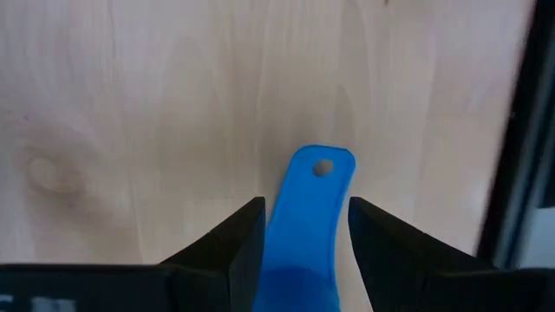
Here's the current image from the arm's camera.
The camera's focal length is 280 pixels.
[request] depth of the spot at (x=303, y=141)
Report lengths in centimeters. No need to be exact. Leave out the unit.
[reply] 14
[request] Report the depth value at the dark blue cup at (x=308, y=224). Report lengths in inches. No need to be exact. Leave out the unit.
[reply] 6
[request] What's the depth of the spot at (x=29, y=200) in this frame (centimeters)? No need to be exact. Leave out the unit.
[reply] 12
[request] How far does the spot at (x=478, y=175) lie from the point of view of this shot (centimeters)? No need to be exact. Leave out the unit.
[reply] 16
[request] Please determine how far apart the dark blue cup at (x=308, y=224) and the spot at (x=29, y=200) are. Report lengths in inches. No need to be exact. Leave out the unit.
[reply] 5
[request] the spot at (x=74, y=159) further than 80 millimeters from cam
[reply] Yep.
